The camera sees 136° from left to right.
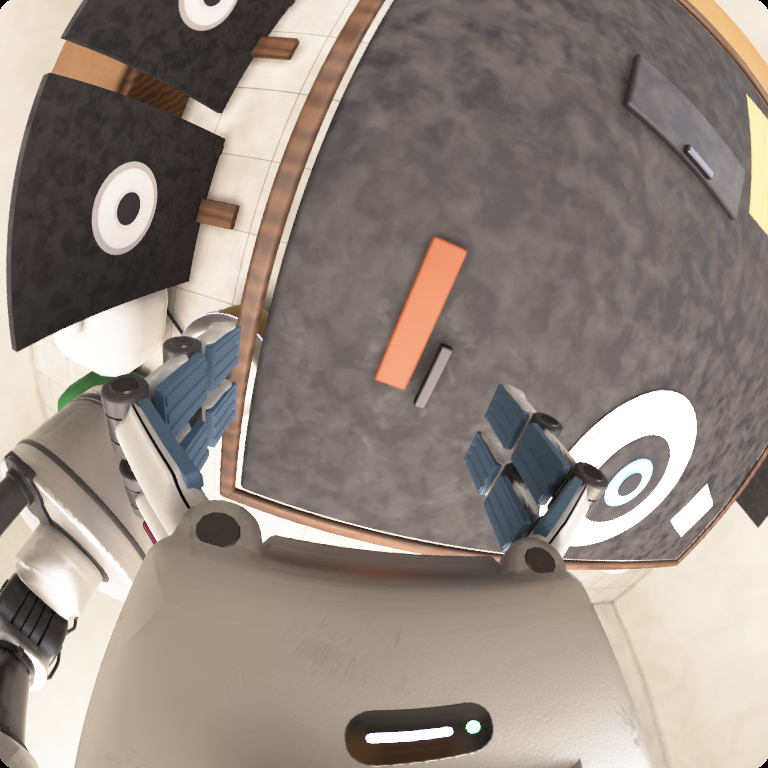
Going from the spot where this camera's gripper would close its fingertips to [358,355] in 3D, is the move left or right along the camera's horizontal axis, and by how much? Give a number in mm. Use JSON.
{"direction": "left", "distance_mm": 28}

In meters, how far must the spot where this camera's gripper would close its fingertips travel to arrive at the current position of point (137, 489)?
0.10

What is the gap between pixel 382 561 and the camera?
0.172 ft

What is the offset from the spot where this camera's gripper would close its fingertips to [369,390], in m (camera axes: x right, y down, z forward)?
(-0.013, 0.002, 0.341)

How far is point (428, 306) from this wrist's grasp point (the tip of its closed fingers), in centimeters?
30.2

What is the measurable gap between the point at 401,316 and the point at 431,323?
4.2 cm

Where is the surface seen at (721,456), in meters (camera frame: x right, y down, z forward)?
(0.992, 0.213, 0.560)

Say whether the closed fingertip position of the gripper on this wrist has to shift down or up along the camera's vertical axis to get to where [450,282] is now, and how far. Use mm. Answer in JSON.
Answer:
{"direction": "up", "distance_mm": 141}

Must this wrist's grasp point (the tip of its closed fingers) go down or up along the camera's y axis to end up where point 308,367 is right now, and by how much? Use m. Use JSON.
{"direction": "up", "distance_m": 0.032}

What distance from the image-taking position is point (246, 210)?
3.427 ft

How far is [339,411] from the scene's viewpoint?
507mm

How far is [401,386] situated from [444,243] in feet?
0.69

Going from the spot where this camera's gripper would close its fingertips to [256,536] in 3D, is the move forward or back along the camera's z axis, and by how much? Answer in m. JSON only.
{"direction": "back", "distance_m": 0.102}

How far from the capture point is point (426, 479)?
56.4cm

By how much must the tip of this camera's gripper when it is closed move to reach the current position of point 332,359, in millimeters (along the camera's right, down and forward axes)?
(-66, -43, 321)

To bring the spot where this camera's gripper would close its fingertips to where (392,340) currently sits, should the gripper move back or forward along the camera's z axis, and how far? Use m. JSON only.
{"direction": "forward", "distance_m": 0.294}

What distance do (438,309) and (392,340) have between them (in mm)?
76

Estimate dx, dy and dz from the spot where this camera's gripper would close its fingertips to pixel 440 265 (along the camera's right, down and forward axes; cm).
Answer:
(8.2, -16.1, 24.8)

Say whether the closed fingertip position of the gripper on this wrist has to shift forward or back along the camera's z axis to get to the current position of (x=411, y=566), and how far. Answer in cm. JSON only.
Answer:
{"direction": "back", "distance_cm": 9.6}

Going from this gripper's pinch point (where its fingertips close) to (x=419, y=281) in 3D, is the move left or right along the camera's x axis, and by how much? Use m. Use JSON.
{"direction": "right", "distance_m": 0.056}
